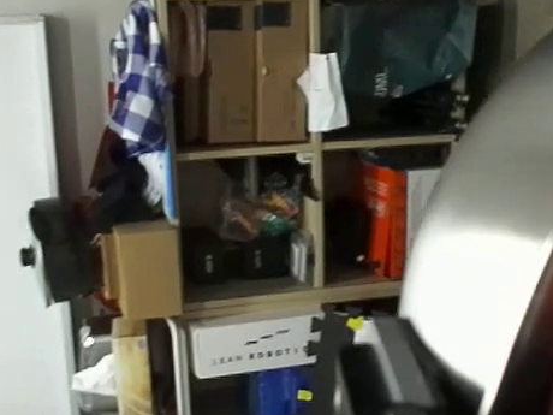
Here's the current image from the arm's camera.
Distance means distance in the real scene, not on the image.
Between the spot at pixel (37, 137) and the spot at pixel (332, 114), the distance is 3.7 feet.
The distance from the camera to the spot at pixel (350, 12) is 7.9 feet.
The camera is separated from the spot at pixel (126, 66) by 8.7 feet.
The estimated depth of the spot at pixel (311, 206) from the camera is 8.3 feet.
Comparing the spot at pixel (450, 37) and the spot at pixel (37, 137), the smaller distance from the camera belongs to the spot at pixel (450, 37).
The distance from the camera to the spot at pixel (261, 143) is 8.3 feet.
